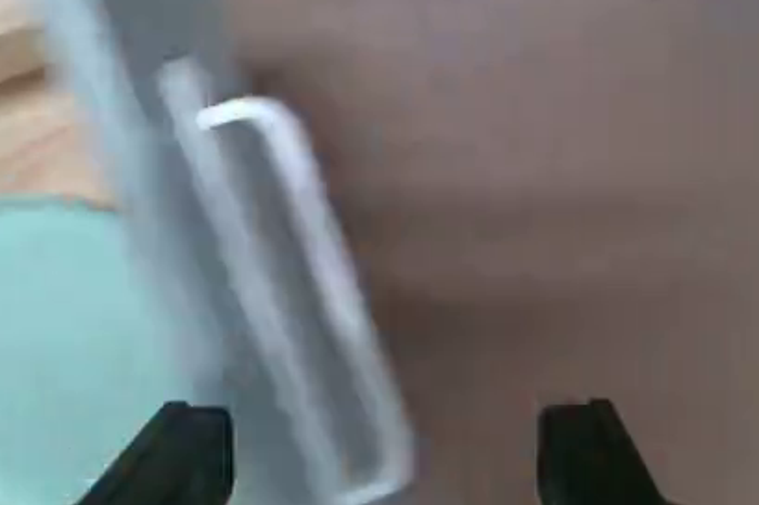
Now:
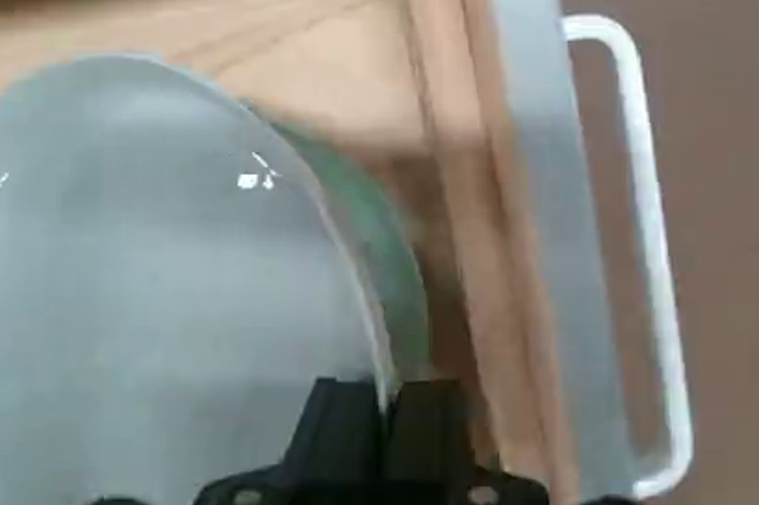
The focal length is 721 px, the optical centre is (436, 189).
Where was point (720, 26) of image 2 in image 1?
[586, 56]
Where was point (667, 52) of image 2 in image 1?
[538, 86]
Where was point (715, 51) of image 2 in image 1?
[585, 79]
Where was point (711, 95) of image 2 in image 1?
[588, 120]
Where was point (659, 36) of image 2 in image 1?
[528, 72]
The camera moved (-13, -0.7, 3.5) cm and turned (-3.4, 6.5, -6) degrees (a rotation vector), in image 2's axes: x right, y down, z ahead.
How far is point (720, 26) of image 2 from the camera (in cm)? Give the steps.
Same point in image 1: (586, 56)
Lens distortion: small
Without the rotation = (586, 56) rotated by (3.4, -6.5, 6) degrees = (519, 26)
Disparity in x = 519 − 720 = -201 px
Pixels from centre = 519 − 436 = 83 px
Depth = (focal length × move right − pixels from centre × move ahead) / disparity = (721 × (-13) − 83 × 3.5) / (-201) = (-9373 − 290.5) / (-201) = -9663.5 / (-201) = 48.1 cm
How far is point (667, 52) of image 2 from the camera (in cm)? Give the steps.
Same point in image 1: (538, 86)
Lens distortion: small
Without the rotation = (538, 86) rotated by (3.4, -6.5, 6) degrees = (469, 50)
Disparity in x = 469 − 667 = -198 px
Pixels from centre = 469 − 436 = 33 px
Depth = (focal length × move right − pixels from centre × move ahead) / disparity = (721 × (-13) − 33 × 3.5) / (-198) = (-9373 − 115.5) / (-198) = -9488.5 / (-198) = 47.9 cm
